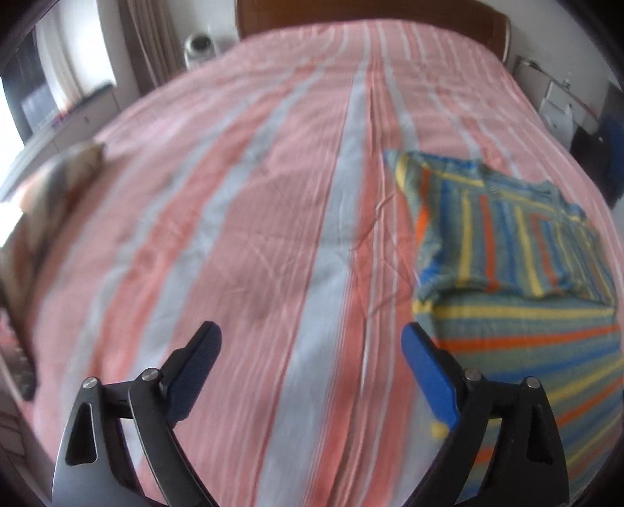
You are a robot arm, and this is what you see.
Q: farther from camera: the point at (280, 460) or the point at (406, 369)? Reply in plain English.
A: The point at (406, 369), by depth.
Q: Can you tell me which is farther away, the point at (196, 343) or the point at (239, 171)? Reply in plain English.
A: The more distant is the point at (239, 171).
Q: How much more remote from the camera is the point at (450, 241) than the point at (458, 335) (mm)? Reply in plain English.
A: The gap is 43 millimetres.
